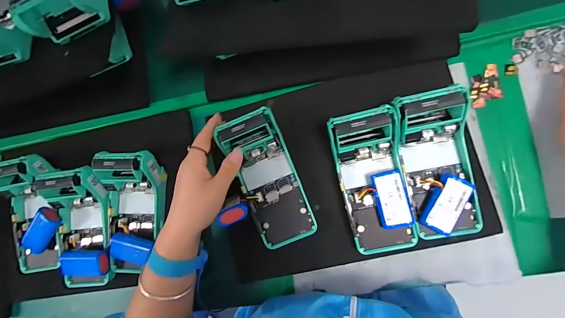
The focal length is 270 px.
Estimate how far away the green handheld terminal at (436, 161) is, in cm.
32.3
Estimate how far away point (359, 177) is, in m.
0.30
